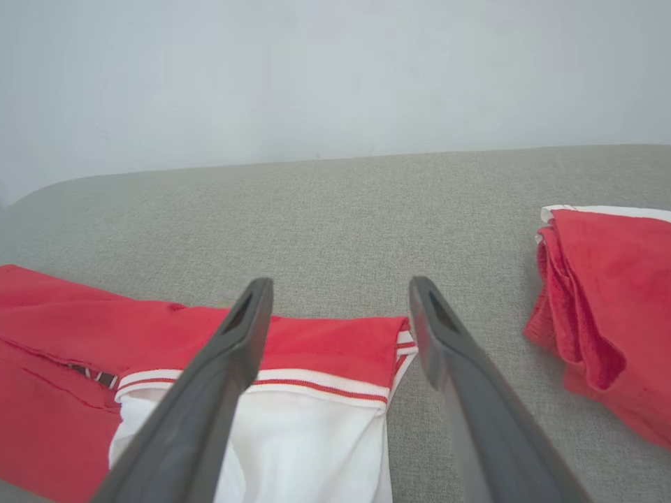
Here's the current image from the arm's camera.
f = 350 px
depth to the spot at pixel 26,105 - 27.8 in
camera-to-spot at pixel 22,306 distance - 12.1 in
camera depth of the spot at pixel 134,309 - 11.0 in
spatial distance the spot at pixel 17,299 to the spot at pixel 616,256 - 18.7 in
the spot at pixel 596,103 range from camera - 19.8 in
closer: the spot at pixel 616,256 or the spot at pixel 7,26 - the spot at pixel 616,256
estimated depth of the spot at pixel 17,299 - 12.3 in
